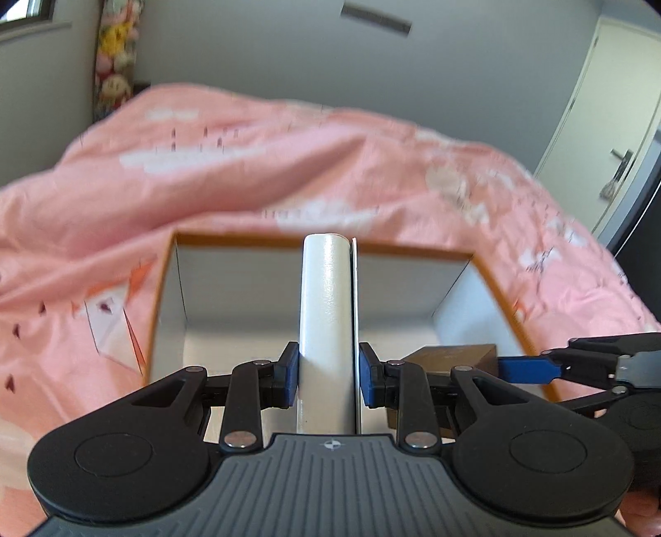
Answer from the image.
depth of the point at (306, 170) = 43.0 centimetres
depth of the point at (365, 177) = 45.4 centimetres
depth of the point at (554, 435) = 4.9 centimetres
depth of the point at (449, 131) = 187.6 centimetres
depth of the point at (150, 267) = 29.2 centimetres
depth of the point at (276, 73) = 153.0 centimetres
